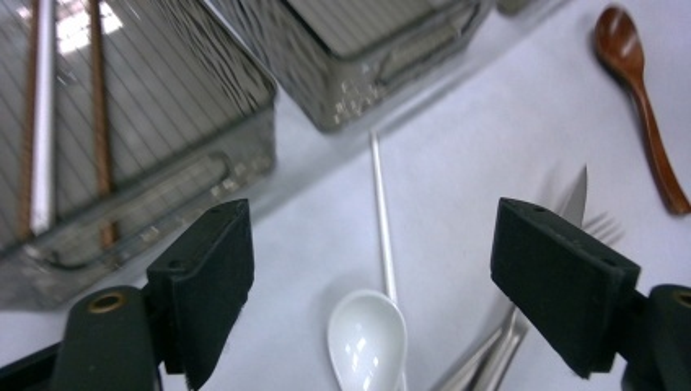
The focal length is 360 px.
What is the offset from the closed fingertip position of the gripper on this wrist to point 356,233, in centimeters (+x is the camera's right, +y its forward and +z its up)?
(-0.3, 11.0, -1.6)

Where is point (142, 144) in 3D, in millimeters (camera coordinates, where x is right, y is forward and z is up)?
(-126, 219, 32)

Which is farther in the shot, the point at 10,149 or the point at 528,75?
the point at 528,75

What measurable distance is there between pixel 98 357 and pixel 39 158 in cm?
21.0

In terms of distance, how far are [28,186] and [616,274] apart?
26.4 cm

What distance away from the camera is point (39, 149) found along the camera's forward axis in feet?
0.664

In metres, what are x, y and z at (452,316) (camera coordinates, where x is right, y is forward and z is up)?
(0.065, 0.215, -0.074)

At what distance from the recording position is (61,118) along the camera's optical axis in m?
0.217

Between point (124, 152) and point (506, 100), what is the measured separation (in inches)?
10.68

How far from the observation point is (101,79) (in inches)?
8.90

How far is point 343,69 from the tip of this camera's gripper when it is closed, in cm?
9.3

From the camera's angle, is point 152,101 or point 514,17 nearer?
point 152,101

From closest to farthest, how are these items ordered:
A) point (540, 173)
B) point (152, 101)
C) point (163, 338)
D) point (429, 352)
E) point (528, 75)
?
1. point (163, 338)
2. point (429, 352)
3. point (152, 101)
4. point (540, 173)
5. point (528, 75)

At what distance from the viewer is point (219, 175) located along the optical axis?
18.1cm

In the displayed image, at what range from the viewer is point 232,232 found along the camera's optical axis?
8.5 cm

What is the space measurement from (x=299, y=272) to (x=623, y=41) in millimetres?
320

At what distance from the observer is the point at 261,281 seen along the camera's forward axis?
206 millimetres

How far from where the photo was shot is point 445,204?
0.782ft

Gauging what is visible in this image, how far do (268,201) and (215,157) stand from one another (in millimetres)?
64

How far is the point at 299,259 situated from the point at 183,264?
0.482 feet

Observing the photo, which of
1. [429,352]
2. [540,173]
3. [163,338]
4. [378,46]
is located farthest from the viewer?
[540,173]

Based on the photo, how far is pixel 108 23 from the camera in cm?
24.3

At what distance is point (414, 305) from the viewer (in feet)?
0.702

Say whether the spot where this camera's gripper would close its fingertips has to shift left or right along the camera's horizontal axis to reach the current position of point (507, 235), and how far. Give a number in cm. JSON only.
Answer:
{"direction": "right", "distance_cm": 3.3}

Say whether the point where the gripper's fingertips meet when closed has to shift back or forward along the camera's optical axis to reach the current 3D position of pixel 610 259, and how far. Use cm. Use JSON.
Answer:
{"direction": "back", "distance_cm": 4.7}

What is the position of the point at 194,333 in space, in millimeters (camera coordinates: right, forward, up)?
(-29, 68, -27)
